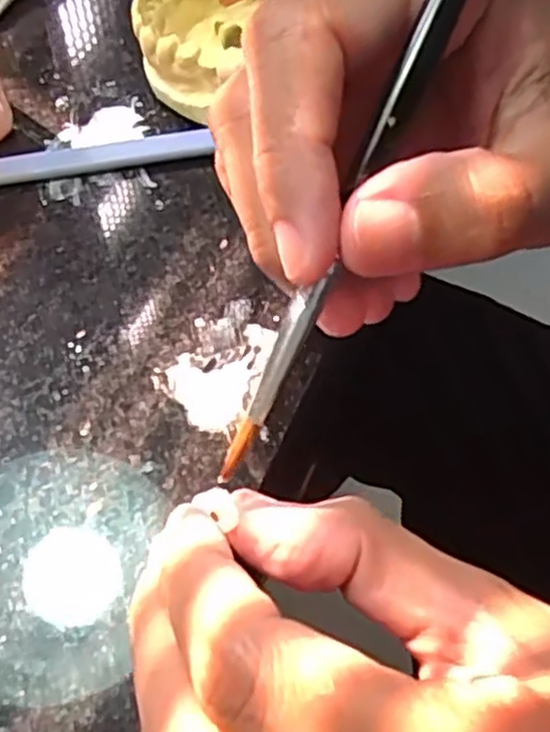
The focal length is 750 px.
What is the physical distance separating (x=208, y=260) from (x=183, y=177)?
0.033 meters

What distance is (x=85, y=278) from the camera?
20.3 centimetres

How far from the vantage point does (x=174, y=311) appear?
7.81 inches

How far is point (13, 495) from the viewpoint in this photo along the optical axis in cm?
16.9

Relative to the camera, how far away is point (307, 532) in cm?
14.8

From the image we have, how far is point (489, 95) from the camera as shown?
0.156m

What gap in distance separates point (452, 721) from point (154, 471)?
91 mm

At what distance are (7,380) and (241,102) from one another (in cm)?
9.1

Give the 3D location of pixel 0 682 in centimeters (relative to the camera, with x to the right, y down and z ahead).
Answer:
(-5.6, 6.4, 14.9)

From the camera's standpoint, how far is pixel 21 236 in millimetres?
209

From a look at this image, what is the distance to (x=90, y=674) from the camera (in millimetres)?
152

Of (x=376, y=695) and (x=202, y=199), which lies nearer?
(x=376, y=695)

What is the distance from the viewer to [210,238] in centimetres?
21.2

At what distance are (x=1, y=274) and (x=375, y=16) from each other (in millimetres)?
122

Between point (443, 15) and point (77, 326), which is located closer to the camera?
point (443, 15)

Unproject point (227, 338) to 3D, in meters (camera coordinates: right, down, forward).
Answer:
(-0.013, -0.007, 0.194)

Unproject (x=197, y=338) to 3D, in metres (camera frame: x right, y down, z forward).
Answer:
(-0.021, -0.007, 0.194)

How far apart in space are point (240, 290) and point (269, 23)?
85 mm

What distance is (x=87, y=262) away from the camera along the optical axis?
0.674ft

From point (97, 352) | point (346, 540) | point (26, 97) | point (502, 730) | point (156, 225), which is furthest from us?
point (26, 97)

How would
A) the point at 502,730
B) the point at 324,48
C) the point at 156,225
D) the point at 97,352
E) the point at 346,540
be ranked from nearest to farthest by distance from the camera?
the point at 502,730
the point at 324,48
the point at 346,540
the point at 97,352
the point at 156,225

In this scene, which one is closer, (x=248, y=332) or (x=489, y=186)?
(x=489, y=186)

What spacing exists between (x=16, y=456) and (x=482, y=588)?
107 millimetres
